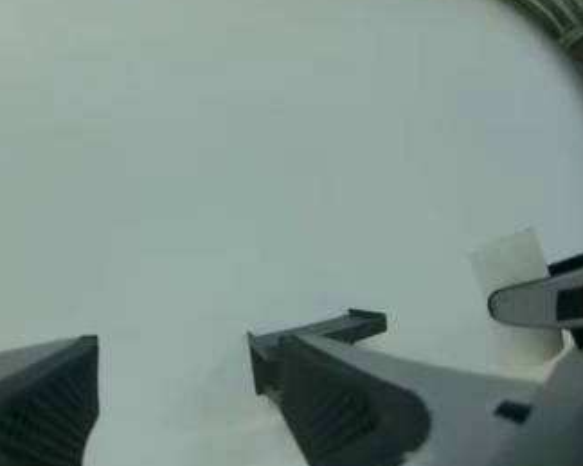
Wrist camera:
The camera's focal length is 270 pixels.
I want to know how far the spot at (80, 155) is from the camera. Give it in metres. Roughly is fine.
About 0.31 metres from the camera.
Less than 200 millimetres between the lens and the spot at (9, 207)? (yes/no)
no
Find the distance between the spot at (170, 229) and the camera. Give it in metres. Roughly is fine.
It's roughly 0.35 metres from the lens.
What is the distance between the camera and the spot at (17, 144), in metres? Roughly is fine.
Around 0.27 metres.
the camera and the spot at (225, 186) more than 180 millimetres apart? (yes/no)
yes
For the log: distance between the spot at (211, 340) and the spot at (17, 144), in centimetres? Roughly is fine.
44 centimetres or so.
